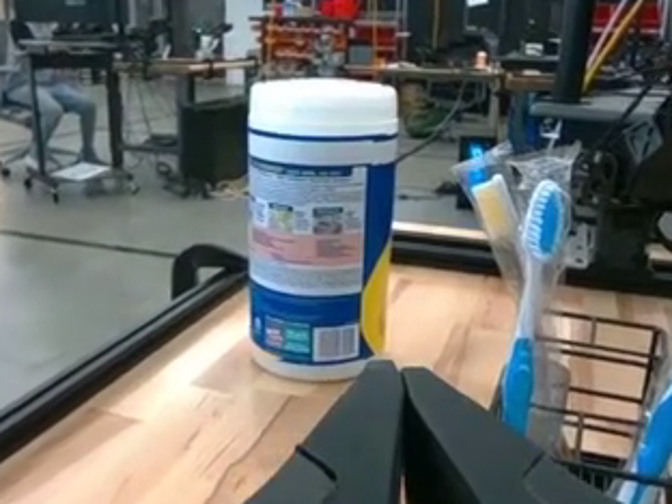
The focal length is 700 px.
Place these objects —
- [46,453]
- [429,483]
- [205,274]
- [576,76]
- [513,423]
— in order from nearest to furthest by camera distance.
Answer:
[429,483], [513,423], [46,453], [205,274], [576,76]

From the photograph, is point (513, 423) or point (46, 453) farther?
point (46, 453)

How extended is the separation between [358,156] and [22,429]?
27.4 cm

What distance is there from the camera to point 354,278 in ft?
1.61

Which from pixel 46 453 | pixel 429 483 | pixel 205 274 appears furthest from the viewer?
pixel 205 274

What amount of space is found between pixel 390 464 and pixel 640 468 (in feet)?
0.75

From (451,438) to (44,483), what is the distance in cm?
37.6

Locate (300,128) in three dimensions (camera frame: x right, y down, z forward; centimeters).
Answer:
(-2.3, -8.1, 46.1)

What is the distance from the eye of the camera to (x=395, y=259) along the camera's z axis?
2.532ft

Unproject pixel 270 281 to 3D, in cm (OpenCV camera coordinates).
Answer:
(-4.7, 2.1, 50.1)

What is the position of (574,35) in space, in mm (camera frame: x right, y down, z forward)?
(380, -346, 1121)

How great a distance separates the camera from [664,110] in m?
0.61

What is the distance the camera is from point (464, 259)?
2.480ft

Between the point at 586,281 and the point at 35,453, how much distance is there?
54.0cm

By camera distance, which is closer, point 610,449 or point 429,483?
point 429,483

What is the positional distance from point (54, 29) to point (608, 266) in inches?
132.59

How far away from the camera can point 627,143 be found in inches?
25.85

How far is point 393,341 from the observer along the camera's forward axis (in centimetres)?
58.2

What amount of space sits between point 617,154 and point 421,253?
0.22m

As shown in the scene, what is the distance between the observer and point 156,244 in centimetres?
306.1

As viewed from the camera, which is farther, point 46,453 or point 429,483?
point 46,453

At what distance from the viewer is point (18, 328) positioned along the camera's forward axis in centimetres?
226.4

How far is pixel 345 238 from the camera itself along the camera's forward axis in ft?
1.57
